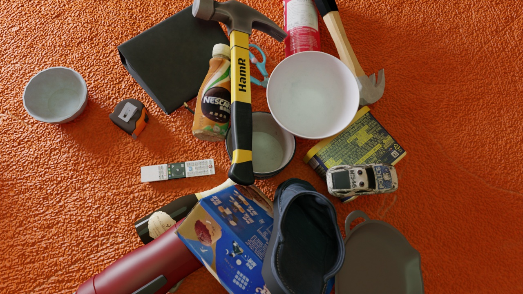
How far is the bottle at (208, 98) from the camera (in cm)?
64.0
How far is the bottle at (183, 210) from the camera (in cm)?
60.9
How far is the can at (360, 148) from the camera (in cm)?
63.5
